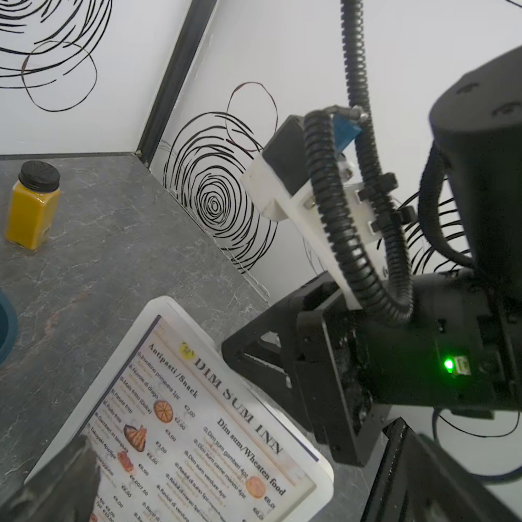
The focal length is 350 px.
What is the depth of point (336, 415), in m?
0.15
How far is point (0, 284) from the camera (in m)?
0.42
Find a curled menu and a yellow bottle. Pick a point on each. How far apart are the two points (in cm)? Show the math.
Curled menu: pixel (214, 479), depth: about 23.9 cm
Yellow bottle: pixel (35, 191), depth: about 42.2 cm
Offset across the image: about 31.1 cm
Depth offset = 42.2 - 23.9 = 18.3 cm
Distance = sqrt(offset across the image^2 + depth offset^2) = sqrt(31.1^2 + 18.3^2) = 36.1 cm
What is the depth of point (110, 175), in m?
0.67
